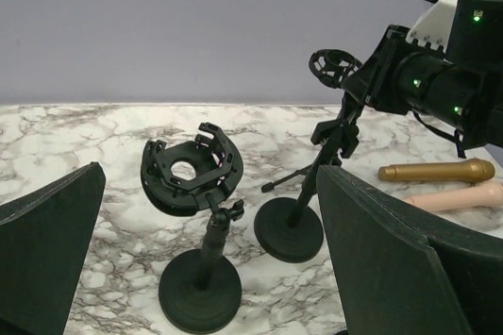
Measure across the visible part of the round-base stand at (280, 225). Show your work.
Physical size ≈ 10.7 cm
Opposite edges: (258, 213), (320, 248)
Size in the image = sqrt((320 - 258)^2 + (248 - 213)^2) = 71 px
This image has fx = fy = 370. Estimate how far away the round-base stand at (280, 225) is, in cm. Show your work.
Distance = focal length * physical size / size in the image = 370 * 10.7 / 71 = 55.8 cm
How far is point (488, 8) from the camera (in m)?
0.303
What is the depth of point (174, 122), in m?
0.713
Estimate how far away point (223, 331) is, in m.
0.459
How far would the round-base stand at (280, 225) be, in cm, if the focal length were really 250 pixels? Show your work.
Distance = focal length * physical size / size in the image = 250 * 10.7 / 71 = 37.7 cm
